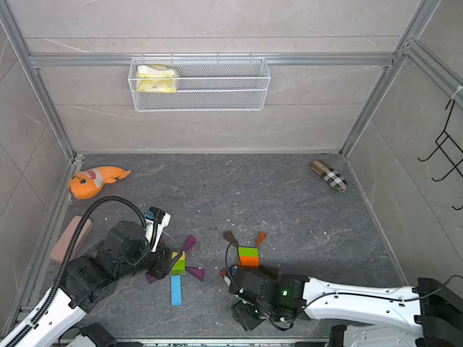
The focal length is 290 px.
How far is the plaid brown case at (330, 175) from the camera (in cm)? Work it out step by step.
True span ≈ 16.6 cm
Opposite edges: (313, 160), (346, 190)
Span in pixels = √((346 - 313)² + (190 - 160)²) = 45 px
Depth = focal length × true span / span in pixels = 290 × 16.6 / 45 = 107.0 cm
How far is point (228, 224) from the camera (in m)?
1.01
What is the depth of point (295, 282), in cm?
57.7
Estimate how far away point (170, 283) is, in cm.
86.5
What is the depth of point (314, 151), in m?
1.26
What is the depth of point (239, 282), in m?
0.61
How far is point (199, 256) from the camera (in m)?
0.94
